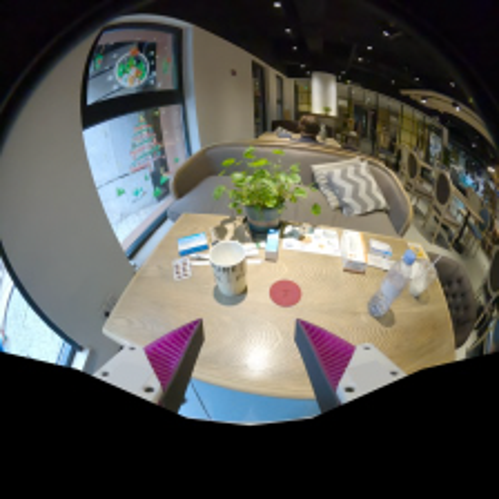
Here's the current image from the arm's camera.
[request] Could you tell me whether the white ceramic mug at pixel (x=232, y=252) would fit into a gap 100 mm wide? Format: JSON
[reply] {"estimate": true}
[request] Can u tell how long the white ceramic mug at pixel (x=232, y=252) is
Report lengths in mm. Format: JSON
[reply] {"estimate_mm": 141}
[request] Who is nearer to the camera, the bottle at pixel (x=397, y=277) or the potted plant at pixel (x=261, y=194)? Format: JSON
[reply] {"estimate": "bottle"}
